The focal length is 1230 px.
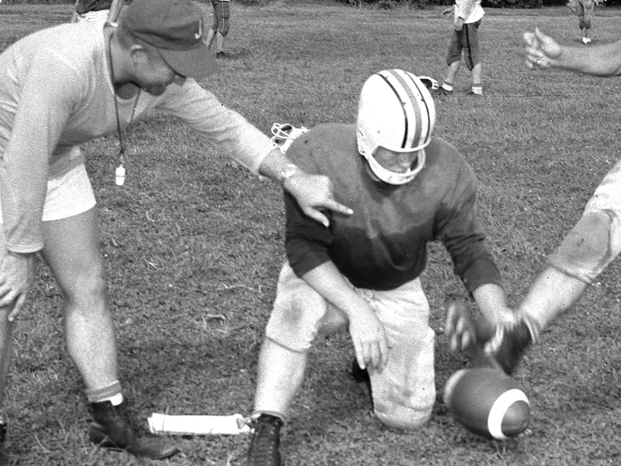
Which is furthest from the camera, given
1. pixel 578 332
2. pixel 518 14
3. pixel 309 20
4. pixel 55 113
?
pixel 518 14

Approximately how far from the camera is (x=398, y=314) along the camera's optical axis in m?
5.36

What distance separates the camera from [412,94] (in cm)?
466

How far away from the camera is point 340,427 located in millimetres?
5510

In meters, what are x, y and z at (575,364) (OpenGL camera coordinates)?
(1.35, -0.67, -6.30)

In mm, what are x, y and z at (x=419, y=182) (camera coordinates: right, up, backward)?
(441, 205, -4975)

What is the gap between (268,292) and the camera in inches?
291

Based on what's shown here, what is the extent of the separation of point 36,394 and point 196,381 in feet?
2.49

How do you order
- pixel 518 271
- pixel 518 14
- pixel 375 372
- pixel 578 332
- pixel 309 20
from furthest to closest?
pixel 518 14
pixel 309 20
pixel 518 271
pixel 578 332
pixel 375 372

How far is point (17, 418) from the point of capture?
547 cm

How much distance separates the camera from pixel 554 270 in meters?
5.25

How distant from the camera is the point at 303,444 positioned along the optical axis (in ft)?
17.4

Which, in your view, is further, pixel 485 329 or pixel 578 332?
pixel 578 332

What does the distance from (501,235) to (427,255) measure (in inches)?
82.5

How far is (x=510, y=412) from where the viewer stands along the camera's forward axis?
4984mm

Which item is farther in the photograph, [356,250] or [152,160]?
[152,160]

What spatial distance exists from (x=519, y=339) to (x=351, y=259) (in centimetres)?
75

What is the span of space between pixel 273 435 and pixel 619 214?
1759mm

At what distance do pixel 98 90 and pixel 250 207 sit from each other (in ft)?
16.3

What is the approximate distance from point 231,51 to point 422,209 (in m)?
16.4

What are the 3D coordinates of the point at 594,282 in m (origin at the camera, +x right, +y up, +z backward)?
(1.79, -0.31, -7.72)

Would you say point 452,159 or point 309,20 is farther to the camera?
point 309,20

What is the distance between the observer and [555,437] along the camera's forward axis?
17.8 ft
